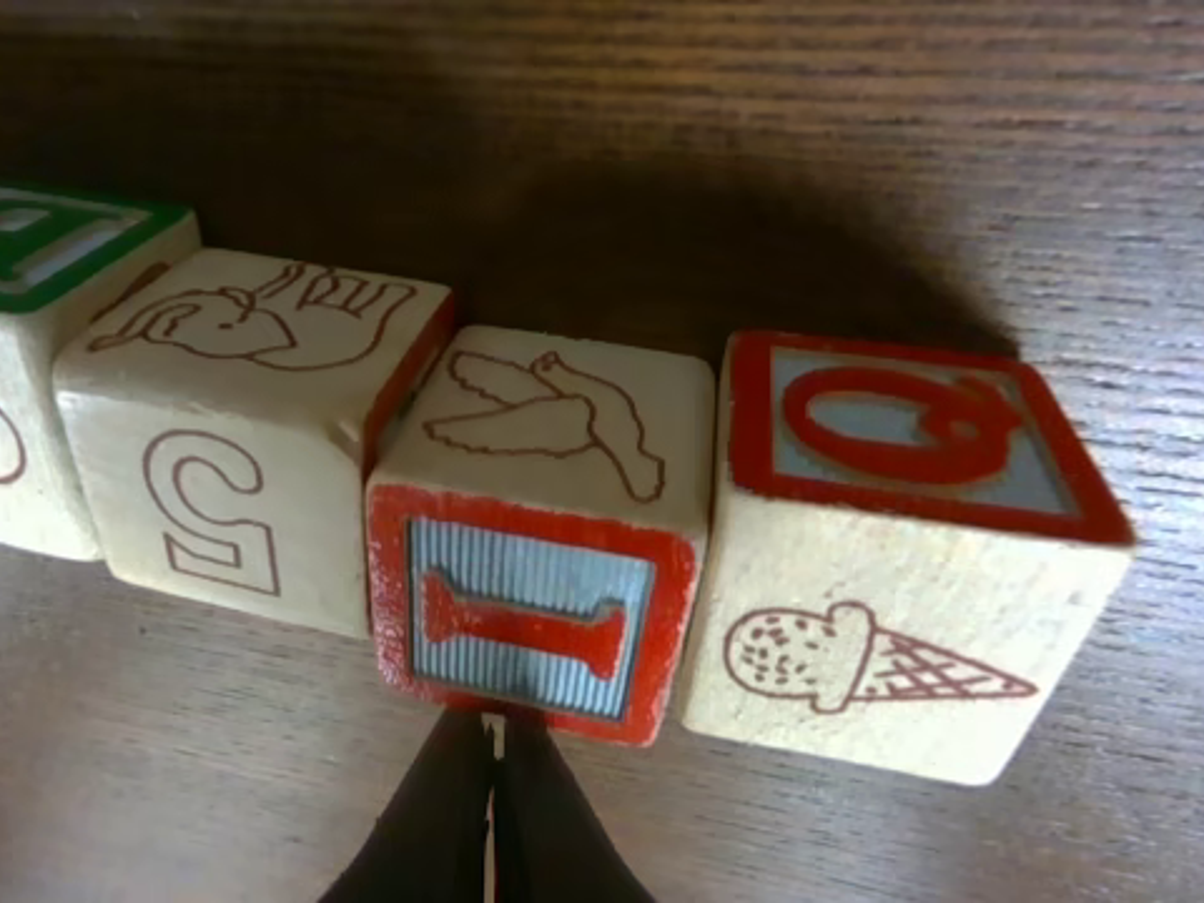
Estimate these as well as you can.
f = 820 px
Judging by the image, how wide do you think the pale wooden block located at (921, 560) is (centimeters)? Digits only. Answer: 3
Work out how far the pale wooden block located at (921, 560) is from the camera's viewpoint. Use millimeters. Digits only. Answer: 63
